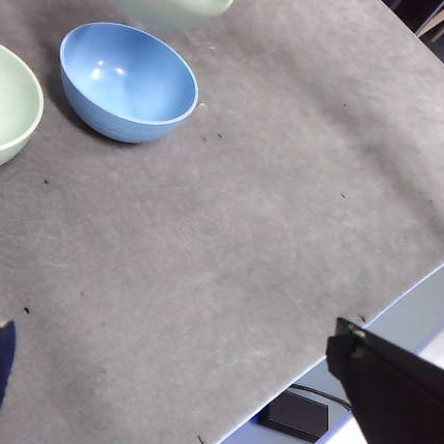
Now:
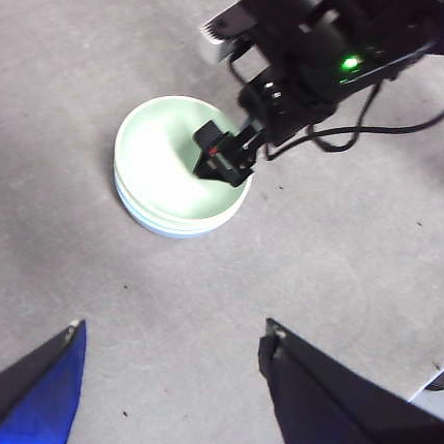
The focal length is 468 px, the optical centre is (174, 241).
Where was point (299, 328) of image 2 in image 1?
[234, 261]
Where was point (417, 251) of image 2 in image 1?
[342, 217]
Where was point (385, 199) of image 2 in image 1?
[314, 169]
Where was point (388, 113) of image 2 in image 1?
[316, 105]
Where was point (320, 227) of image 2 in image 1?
[255, 177]
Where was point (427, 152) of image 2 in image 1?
[348, 143]
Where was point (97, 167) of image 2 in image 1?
[30, 67]
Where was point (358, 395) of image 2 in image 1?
on the gripper
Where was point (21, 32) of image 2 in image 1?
out of view
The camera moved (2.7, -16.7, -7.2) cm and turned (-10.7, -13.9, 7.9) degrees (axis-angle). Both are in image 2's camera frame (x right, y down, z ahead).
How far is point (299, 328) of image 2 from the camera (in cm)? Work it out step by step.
Match in image 1: (234, 261)
Lens distortion: small
Without the rotation = (234, 261) rotated by (10.7, 13.9, -7.9) degrees = (353, 154)
Shift in y = 154 - 328 = -174 px
Pixels from centre = 154 - 241 = -87 px
Depth = (focal length × move down - pixels from centre × move ahead) / shift = (468 × (-16.7) - (-87) × (-7.2)) / (-174) = (-7815.6 - 626.4) / (-174) = -8442 / (-174) = 48.5 cm
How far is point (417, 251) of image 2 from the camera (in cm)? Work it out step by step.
Match in image 1: (342, 217)
Lens distortion: small
Without the rotation = (342, 217) rotated by (10.7, 13.9, -7.9) degrees = (482, 82)
Shift in y = 82 - 251 = -169 px
Pixels from centre = 82 - 241 = -159 px
Depth = (focal length × move down - pixels from centre × move ahead) / shift = (468 × (-16.7) - (-159) × (-7.2)) / (-169) = (-7815.6 - 1144.8) / (-169) = -8960.4 / (-169) = 53.0 cm
